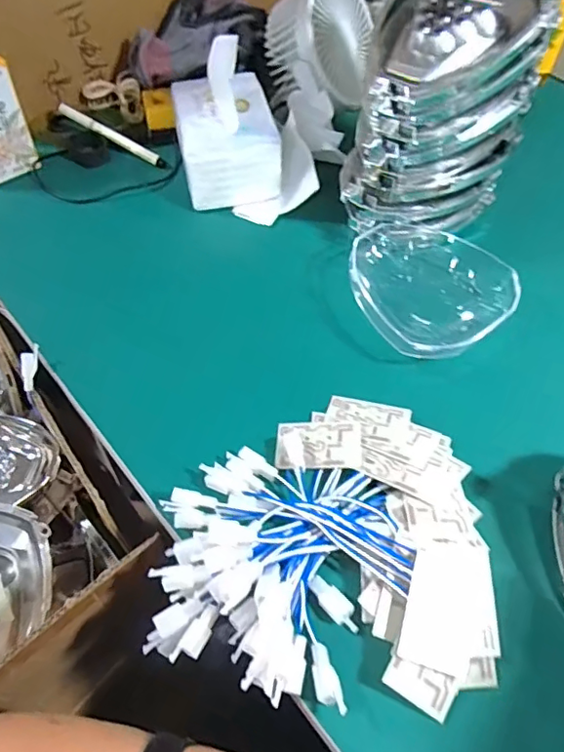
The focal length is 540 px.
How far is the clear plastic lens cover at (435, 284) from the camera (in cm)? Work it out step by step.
Edges: (351, 289), (521, 289)
Real size ≈ 14.7 cm
Size in the image = 521 - 351 = 170 px
Depth = focal length · real size / size in the image = 540 · 14.7 / 170 = 46.7 cm
